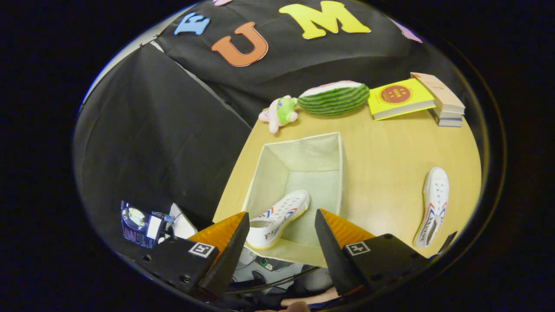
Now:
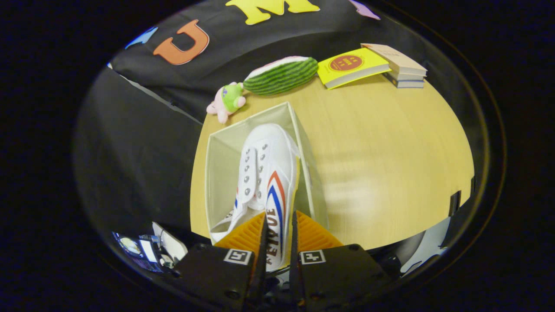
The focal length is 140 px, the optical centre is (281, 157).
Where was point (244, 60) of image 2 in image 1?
[299, 74]
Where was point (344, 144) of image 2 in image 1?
[377, 176]
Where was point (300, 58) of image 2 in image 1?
[354, 84]
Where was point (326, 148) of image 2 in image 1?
[361, 176]
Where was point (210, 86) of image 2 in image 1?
[265, 94]
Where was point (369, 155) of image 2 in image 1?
[395, 189]
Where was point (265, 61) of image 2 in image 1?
[319, 79]
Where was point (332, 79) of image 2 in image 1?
[380, 110]
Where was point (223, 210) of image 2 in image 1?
[258, 210]
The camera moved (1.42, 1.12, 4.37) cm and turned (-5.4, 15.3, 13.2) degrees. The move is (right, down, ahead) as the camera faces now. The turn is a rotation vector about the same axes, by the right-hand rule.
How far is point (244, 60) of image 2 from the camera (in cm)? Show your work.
In image 1: (299, 74)
Lens distortion: too large to triangulate
Depth ≈ 50.2 cm
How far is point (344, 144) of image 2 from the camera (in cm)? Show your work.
In image 1: (377, 176)
Lens distortion: too large to triangulate
Depth ≈ 33.8 cm
